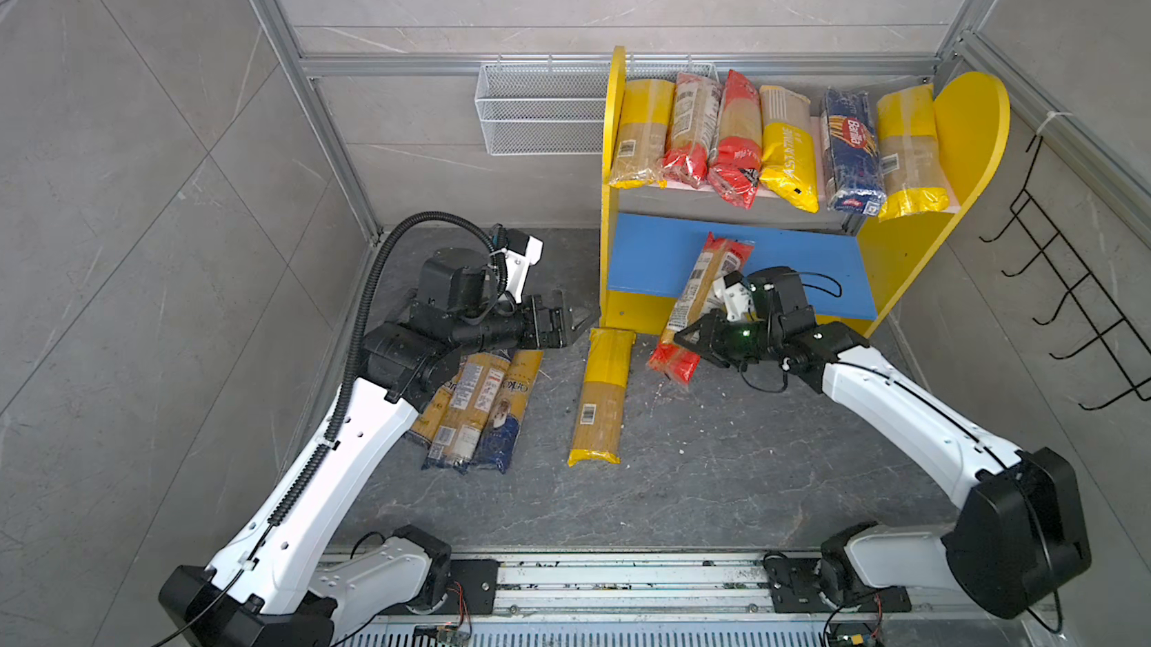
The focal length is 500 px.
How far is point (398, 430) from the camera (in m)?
0.467
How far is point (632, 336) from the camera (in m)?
1.024
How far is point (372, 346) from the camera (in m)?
0.479
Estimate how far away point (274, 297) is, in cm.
88.9
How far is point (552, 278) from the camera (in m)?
1.140
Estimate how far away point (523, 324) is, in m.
0.590
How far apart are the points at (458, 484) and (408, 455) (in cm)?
10.4
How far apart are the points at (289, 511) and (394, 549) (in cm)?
26.5
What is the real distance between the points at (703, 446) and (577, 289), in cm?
42.0
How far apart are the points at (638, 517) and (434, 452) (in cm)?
35.8
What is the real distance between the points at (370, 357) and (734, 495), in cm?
64.6
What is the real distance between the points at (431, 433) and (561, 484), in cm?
24.3
